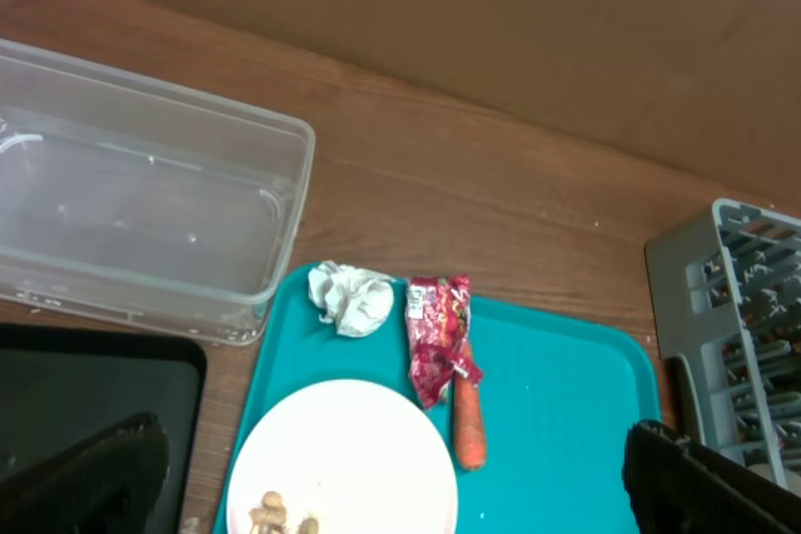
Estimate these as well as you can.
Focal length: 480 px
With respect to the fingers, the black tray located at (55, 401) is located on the left.
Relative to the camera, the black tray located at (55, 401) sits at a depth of 383 mm.
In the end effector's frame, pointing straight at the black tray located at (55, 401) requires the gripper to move down.
